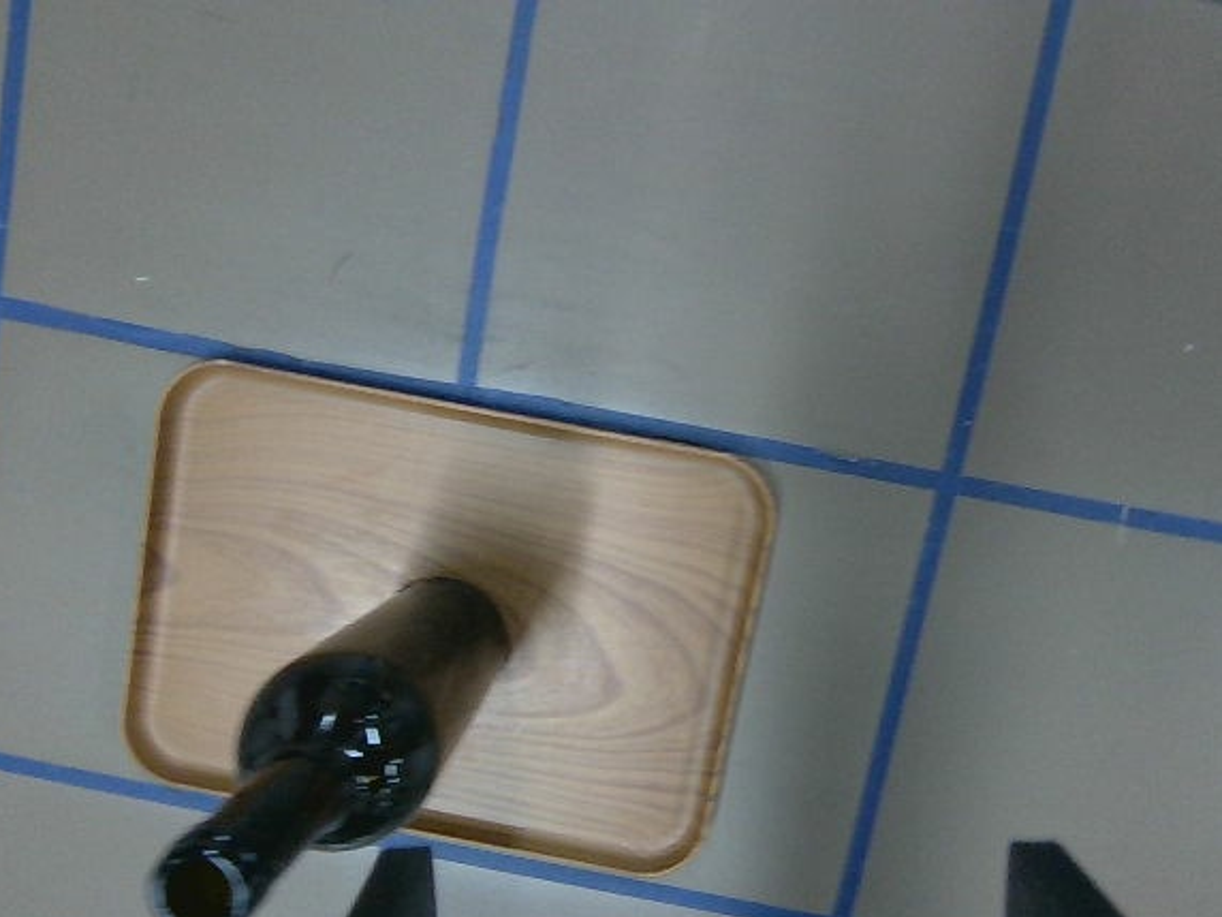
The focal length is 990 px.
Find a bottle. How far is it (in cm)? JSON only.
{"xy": [349, 736], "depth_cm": 33.2}
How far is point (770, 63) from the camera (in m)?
0.46
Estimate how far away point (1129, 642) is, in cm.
49.4
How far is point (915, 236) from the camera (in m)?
0.47
